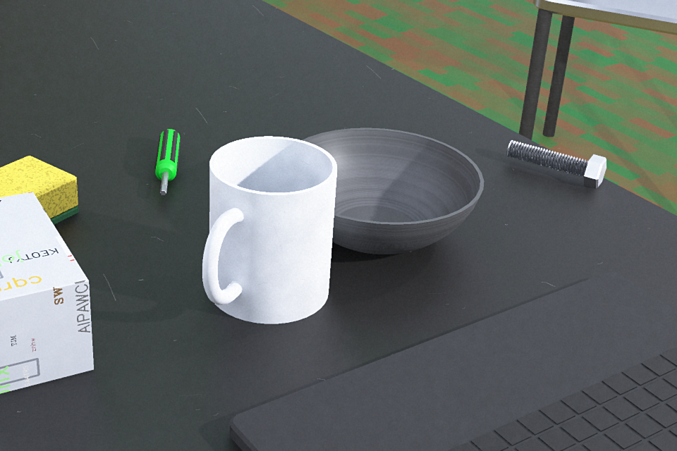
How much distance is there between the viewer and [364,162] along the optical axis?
96.7cm

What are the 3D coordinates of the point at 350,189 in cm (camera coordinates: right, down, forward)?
(1.0, -3.1, 95.8)

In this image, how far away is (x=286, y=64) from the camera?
3.983ft

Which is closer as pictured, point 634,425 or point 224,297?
point 634,425

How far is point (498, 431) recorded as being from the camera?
0.70 meters

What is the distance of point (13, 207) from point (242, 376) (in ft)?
0.65

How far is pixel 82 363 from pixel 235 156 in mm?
185

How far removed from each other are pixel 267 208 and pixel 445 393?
0.17m

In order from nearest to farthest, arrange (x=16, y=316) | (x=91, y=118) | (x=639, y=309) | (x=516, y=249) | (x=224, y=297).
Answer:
(x=16, y=316)
(x=224, y=297)
(x=639, y=309)
(x=516, y=249)
(x=91, y=118)

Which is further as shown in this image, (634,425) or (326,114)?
(326,114)

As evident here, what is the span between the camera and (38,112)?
3.524 ft

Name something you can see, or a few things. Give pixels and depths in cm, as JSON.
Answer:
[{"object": "mug", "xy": [270, 229], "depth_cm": 76.2}, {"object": "bowl", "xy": [397, 189], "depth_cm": 96.1}]

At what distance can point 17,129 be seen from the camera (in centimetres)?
104.1

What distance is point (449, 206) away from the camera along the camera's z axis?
0.93 m

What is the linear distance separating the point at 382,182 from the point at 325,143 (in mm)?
59

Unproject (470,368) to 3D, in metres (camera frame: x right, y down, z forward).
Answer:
(0.087, 0.095, 0.751)

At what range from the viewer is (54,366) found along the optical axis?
0.73m

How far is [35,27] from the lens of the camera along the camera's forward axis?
1262 mm
